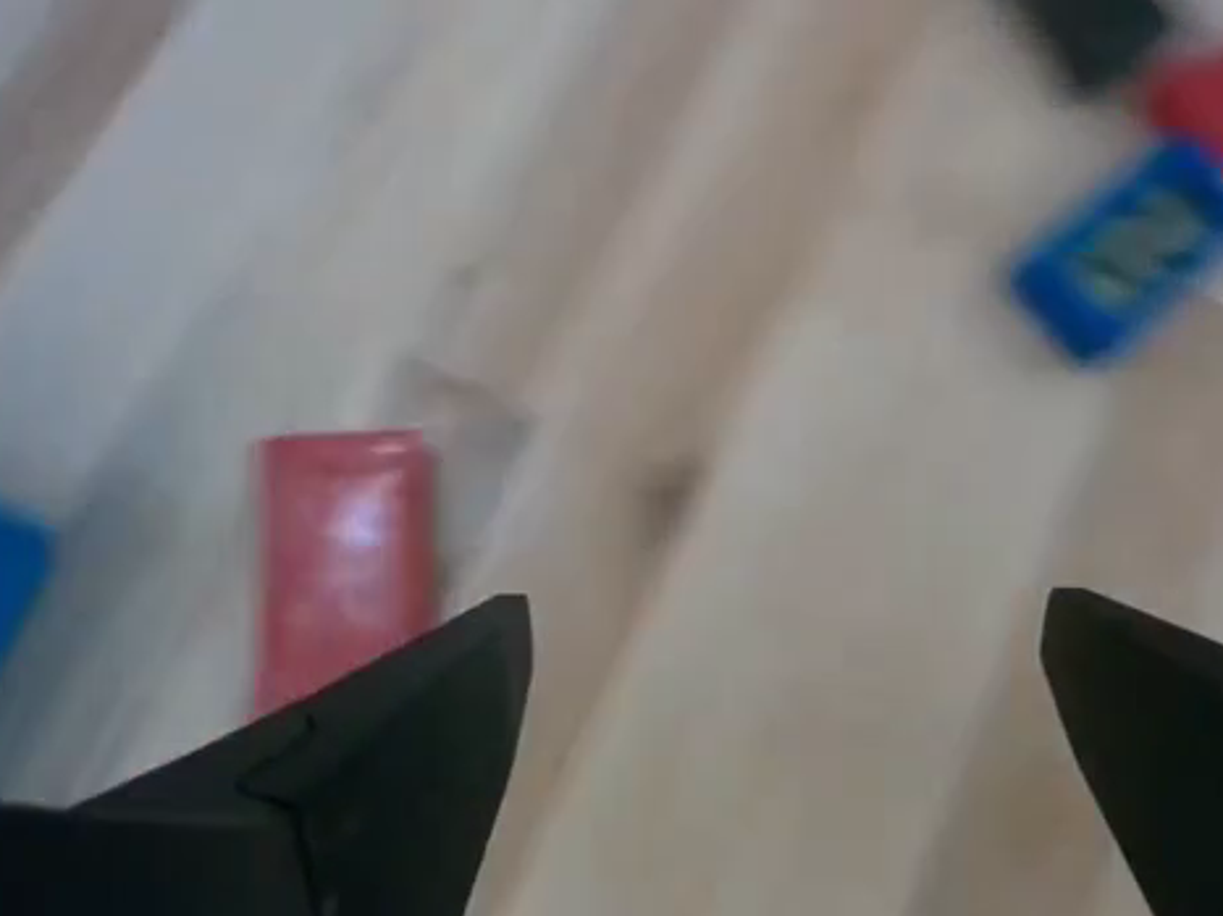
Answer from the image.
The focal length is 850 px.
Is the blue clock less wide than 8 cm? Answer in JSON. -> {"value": true}
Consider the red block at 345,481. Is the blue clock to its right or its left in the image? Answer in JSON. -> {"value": "right"}
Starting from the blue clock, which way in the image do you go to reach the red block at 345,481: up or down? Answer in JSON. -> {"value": "down"}
